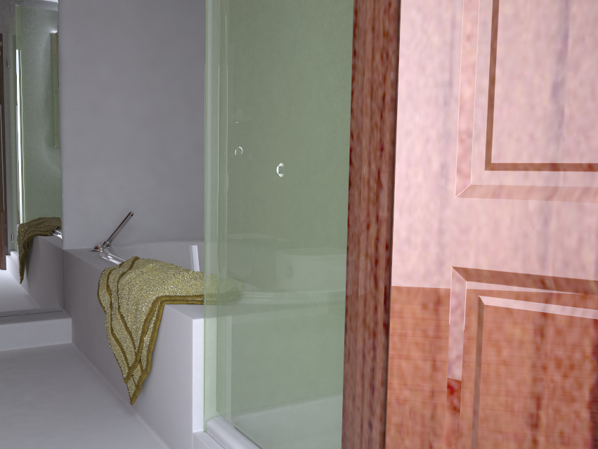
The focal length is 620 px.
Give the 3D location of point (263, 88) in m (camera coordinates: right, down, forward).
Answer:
(-0.08, -0.32, 1.46)

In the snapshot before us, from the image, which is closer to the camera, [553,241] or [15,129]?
[553,241]

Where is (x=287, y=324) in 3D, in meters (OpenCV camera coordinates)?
(-0.03, 0.22, 1.39)

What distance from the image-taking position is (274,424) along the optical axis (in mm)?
1458

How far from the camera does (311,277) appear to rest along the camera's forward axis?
1.31m

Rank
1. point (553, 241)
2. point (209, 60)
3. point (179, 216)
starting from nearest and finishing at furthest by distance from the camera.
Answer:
point (553, 241) → point (209, 60) → point (179, 216)

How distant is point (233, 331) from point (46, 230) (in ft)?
6.20

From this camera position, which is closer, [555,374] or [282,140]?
[555,374]

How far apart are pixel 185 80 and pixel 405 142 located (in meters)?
2.86

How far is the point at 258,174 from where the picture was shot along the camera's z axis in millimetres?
1496

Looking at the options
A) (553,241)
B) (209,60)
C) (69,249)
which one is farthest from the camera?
(69,249)

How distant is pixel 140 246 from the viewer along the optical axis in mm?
3233

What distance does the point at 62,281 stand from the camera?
320cm

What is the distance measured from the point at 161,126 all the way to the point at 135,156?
222 mm

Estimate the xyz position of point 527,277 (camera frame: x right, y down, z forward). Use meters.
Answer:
(0.28, 0.06, 0.76)

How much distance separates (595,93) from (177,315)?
1.37 meters

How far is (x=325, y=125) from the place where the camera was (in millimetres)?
1251

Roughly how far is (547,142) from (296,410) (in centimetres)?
86

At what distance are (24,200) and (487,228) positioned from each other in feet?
9.19

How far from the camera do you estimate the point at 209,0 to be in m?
1.65

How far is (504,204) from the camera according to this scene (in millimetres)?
771

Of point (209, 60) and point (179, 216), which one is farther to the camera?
point (179, 216)

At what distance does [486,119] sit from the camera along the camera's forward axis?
0.79 m
